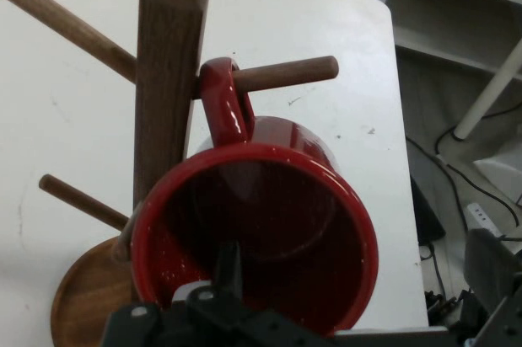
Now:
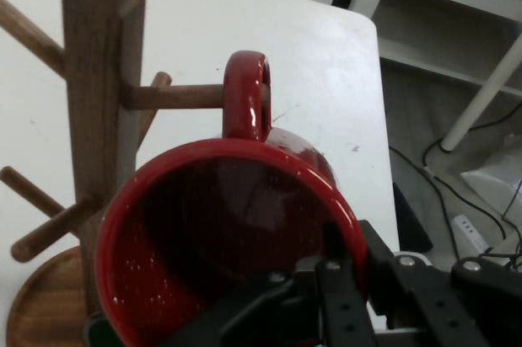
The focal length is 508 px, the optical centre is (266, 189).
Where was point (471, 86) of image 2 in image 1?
[484, 74]
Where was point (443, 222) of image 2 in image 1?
[456, 210]
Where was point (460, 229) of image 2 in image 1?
[472, 217]
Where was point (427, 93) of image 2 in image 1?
[440, 82]
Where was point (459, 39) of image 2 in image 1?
[472, 26]
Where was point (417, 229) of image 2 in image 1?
[429, 216]
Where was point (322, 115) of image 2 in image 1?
[338, 98]
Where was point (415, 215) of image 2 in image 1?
[427, 202]
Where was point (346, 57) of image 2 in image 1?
[361, 41]
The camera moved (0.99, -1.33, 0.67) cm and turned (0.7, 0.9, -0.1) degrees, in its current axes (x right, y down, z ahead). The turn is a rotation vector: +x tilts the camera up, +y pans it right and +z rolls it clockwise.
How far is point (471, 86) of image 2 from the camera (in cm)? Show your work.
In image 1: (484, 74)
Lens distortion: small
With the camera's turn undone = (484, 74) rotated by (-0.7, -0.9, 0.1) degrees = (474, 82)
Disparity in y = 82 - 86 = -4 px, too small to triangulate
Depth ≈ 157.7 cm
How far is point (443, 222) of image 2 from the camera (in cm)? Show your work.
In image 1: (456, 210)
Lens distortion: small
With the camera's turn undone = (456, 210) rotated by (-0.7, -0.9, 0.1) degrees = (447, 216)
Disparity in y = 216 - 222 = -6 px, too small to triangulate
Depth ≈ 122.8 cm
